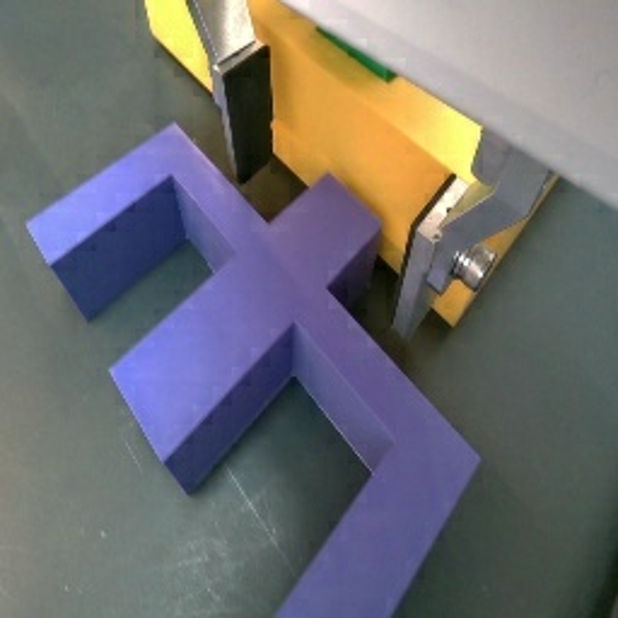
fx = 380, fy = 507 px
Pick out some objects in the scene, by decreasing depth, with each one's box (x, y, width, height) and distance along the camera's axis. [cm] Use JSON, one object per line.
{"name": "green block", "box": [316, 27, 80, 55], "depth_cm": 14.3}
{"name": "yellow block", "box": [145, 0, 335, 323], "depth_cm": 13.5}
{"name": "purple plastic block", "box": [29, 126, 449, 492], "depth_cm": 12.7}

